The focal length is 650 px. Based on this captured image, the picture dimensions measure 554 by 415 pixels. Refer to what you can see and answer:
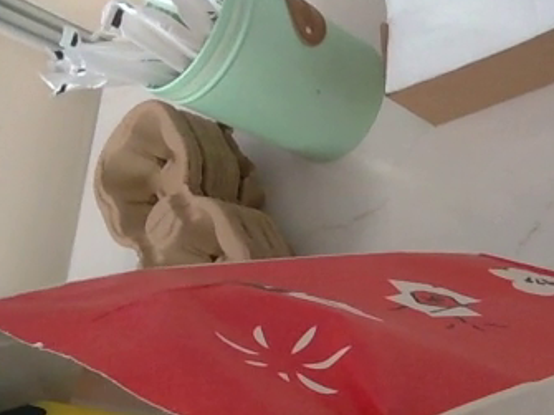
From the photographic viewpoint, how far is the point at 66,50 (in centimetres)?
39.0

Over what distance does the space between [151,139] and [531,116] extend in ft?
0.975

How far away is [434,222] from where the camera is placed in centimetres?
43.3

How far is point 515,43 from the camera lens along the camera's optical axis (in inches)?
14.28

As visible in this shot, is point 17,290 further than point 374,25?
Yes

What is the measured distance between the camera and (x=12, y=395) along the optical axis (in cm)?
18.3

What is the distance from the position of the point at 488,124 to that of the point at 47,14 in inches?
26.41

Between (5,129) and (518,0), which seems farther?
(5,129)

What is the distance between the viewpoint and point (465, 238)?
1.351ft

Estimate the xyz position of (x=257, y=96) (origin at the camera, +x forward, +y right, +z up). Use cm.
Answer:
(44.1, -1.2, 7.4)

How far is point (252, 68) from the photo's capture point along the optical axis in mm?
423

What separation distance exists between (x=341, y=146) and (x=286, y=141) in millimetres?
43

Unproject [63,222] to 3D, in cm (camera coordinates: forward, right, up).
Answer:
(89.9, -28.6, -2.1)

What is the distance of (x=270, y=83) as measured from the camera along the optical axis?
1.432ft

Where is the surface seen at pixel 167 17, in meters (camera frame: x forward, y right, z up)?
(0.363, -0.059, 0.103)

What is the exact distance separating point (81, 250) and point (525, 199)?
55.8 centimetres

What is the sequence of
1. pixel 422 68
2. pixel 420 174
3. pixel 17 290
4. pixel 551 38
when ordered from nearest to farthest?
pixel 551 38 → pixel 422 68 → pixel 420 174 → pixel 17 290

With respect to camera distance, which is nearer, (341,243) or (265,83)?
(265,83)

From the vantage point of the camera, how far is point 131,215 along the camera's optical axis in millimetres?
534

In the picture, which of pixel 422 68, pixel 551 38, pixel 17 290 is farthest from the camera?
pixel 17 290

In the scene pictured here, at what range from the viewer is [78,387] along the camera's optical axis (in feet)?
0.621

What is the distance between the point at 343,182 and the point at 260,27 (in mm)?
144

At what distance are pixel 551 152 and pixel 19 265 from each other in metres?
0.688
